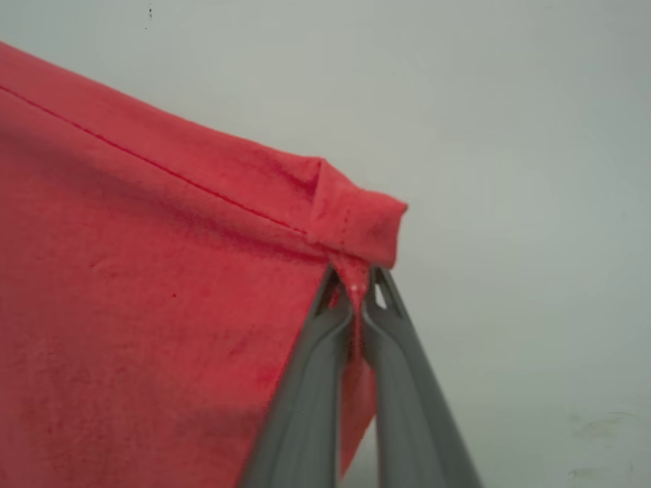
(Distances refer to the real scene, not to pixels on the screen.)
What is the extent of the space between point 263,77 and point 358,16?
0.116 meters

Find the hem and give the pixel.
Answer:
[355,220]

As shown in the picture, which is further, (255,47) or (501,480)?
(501,480)

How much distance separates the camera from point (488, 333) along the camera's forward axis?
0.433 metres

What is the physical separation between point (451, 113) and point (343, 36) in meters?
0.137

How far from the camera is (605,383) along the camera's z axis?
16.32 inches

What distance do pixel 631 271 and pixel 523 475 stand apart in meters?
0.351

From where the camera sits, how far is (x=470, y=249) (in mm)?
396

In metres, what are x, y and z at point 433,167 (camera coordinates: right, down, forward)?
(0.111, -0.079, 0.358)

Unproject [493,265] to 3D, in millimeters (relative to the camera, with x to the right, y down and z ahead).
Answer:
(192, 25, 397)

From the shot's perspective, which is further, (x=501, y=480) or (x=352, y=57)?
(x=501, y=480)

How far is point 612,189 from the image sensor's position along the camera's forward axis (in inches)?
13.11

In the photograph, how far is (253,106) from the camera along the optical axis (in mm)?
386

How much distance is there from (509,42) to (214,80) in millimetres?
308

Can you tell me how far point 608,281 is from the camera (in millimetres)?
368

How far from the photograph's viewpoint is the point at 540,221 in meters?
0.363

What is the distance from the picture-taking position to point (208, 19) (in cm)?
39.2

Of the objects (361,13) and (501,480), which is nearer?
(361,13)
